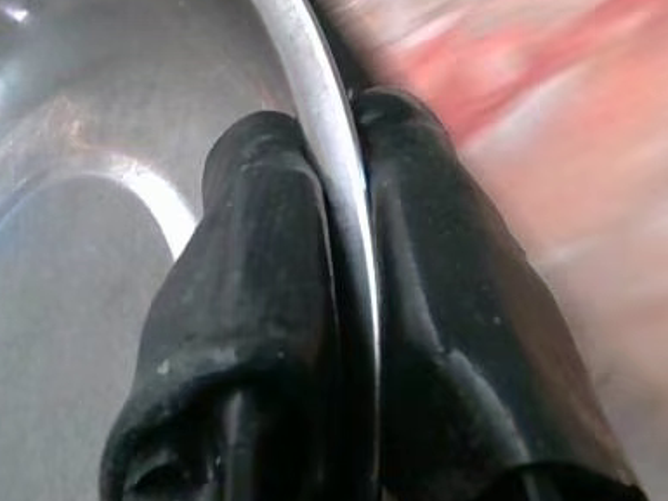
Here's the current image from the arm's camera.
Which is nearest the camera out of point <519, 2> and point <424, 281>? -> point <424, 281>
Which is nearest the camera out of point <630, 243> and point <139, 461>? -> point <139, 461>
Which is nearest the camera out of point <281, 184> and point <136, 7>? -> point <281, 184>
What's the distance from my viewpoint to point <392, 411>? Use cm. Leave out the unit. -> 6.4
